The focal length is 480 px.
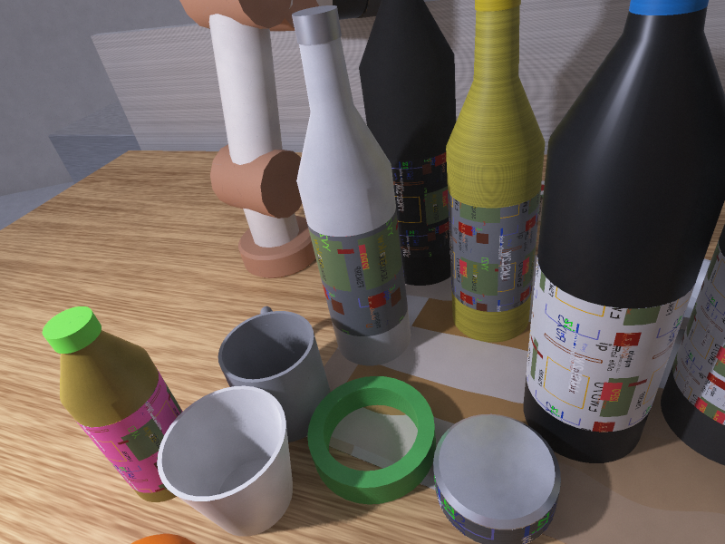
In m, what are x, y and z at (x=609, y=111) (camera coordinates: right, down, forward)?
(0.115, -0.075, 0.223)

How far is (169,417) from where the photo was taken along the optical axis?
0.356 meters

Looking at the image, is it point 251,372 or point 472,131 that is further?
point 251,372

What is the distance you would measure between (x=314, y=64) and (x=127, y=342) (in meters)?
0.231

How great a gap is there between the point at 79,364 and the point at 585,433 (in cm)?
34.4

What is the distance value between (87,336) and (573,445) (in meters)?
0.342

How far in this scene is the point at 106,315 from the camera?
0.589m

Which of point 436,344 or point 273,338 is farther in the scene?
point 436,344

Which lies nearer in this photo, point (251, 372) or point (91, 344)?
point (91, 344)

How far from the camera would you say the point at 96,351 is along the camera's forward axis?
309 millimetres

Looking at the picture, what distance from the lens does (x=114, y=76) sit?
3.294ft

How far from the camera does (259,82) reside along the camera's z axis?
49.7 cm

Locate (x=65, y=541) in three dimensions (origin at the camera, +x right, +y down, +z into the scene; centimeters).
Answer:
(-22.8, 20.7, 36.6)

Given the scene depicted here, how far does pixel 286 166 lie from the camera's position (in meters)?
0.540

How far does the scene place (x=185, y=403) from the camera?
459 mm

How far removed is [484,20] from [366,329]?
0.850ft

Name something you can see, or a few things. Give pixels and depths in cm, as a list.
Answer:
- cup (230, 457): 38.4 cm
- bottle (624, 231): 23.6 cm
- can (497, 480): 32.0 cm

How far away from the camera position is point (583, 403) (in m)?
0.319
